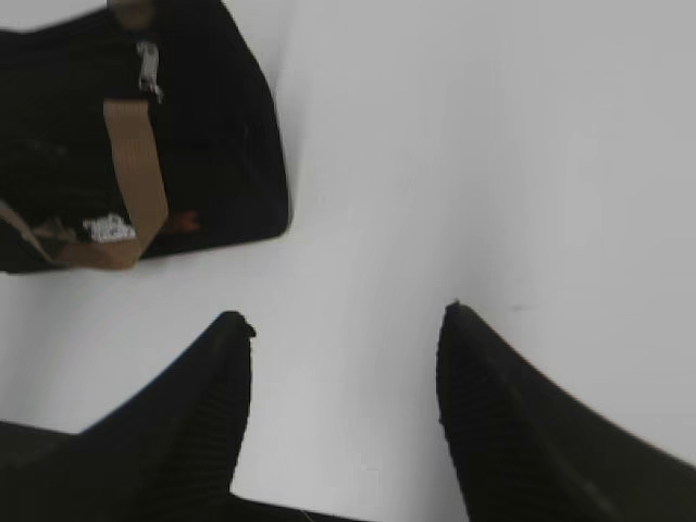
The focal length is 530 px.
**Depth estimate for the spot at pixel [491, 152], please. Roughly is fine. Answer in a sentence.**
From the lens, the spot at pixel [491, 152] is about 19 inches away.

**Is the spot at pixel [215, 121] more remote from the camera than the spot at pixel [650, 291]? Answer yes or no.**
No.

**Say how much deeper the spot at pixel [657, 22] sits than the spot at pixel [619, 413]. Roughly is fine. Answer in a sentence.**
How much farther the spot at pixel [657, 22] is than the spot at pixel [619, 413] from the camera: 3 inches.

